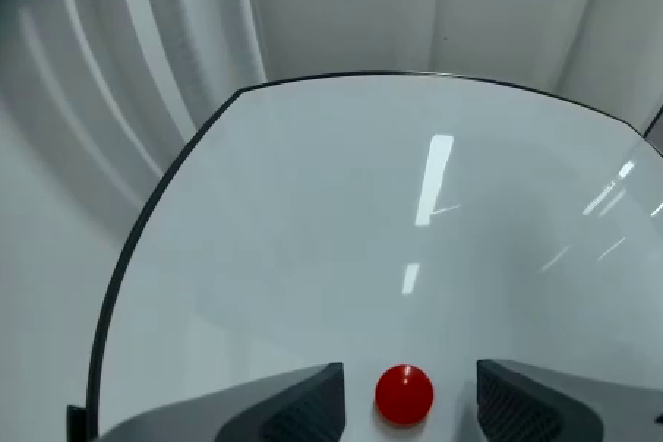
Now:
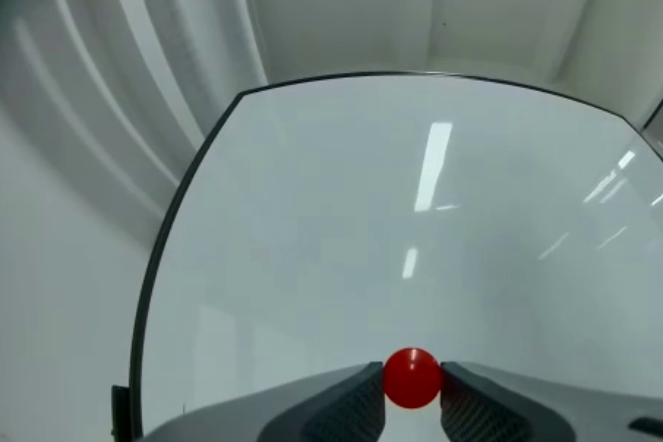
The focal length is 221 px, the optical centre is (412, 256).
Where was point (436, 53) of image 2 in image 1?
[438, 65]
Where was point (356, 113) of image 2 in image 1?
[361, 105]
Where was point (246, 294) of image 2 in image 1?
[219, 303]
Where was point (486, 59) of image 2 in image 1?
[486, 73]
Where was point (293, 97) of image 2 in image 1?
[293, 92]
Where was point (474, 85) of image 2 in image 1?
[484, 86]
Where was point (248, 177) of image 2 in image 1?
[236, 167]
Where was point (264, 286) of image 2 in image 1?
[242, 292]
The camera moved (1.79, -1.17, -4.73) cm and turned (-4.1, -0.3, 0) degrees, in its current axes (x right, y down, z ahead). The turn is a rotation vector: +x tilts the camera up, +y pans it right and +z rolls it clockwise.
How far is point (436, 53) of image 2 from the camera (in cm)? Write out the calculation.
In image 1: (438, 65)
Lens distortion: too large to triangulate
Depth: about 161.7 cm
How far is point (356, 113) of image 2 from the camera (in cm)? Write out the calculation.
In image 1: (361, 105)
Lens distortion: too large to triangulate
Depth: about 32.3 cm
